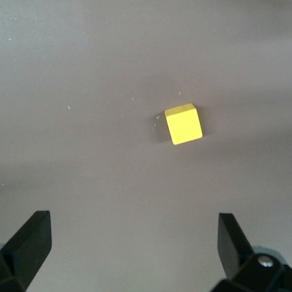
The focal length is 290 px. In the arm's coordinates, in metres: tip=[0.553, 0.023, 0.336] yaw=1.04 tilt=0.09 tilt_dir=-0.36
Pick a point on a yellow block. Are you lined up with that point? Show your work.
Yellow block: at (183, 124)
Where the gripper would land: (144, 111)
Offset right in the picture ~ 0.060 m
Offset up in the picture ~ -0.012 m
Picture right, in the arm's axes = (cos(yaw), sin(yaw)) = (cos(1.04), sin(1.04)) = (0.506, 0.862)
Picture up, in the arm's axes = (-sin(yaw), cos(yaw)) = (-0.862, 0.506)
Move = offset right * picture right + offset up * picture up = 0.060 * (0.506, 0.862) + (-0.012) * (-0.862, 0.506) = (0.041, 0.046) m
New position = tip + move = (0.553, 0.023) + (0.041, 0.046) = (0.594, 0.069) m
Length of the move = sqrt(0.041**2 + 0.046**2) = 0.062 m
Lined up (within 0.02 m)? 0.062 >= 0.02, so no
